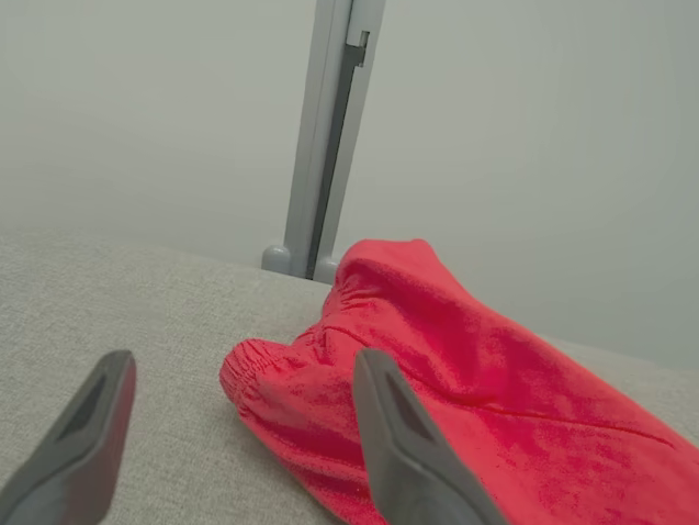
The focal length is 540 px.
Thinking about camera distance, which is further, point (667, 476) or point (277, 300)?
point (277, 300)

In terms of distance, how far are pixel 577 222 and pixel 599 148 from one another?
0.08 meters

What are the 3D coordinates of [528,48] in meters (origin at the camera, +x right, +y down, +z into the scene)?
(0.173, -0.211, 0.606)

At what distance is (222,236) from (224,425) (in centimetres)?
52.6

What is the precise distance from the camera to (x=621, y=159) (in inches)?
25.14

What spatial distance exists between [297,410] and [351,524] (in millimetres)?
42

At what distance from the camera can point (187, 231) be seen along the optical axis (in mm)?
729

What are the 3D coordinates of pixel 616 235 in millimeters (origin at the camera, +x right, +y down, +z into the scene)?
(287, -27, 671)

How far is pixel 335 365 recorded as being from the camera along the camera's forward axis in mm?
204

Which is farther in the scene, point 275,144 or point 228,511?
point 275,144

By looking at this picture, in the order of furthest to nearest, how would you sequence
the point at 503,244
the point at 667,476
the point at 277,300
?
1. the point at 503,244
2. the point at 277,300
3. the point at 667,476

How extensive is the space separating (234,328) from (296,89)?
41.2cm

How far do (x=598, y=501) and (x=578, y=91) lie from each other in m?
0.54

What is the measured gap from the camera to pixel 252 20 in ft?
2.02

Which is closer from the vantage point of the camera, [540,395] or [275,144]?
[540,395]

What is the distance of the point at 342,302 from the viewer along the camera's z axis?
9.65 inches

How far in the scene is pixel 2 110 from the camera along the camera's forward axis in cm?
68.2

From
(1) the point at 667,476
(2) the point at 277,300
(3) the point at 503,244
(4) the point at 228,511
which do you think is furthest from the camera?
(3) the point at 503,244

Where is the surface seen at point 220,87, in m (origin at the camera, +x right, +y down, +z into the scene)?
(-0.155, -0.209, 0.648)

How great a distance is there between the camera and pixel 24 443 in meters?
0.19

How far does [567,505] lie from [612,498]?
0.01m

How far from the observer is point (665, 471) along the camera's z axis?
0.16 metres

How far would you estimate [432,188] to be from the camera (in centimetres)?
67.2
